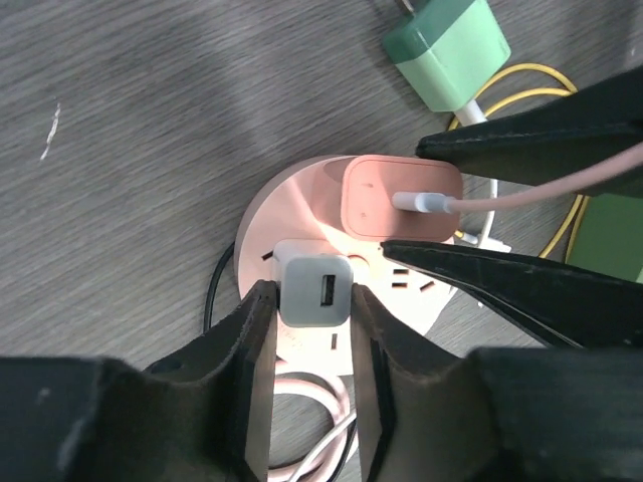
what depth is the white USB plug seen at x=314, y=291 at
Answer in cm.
Approx. 13.9 centimeters.
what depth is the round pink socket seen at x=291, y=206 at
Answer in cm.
Approx. 16.1 centimeters.
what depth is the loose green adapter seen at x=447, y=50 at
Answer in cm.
Approx. 16.8 centimeters.
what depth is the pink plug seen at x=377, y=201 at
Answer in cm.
Approx. 12.4 centimeters.
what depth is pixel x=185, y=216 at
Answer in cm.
Approx. 18.0 centimeters.
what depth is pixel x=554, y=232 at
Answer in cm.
Approx. 24.8 centimeters.
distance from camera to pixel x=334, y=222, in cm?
Approx. 13.7 centimeters.
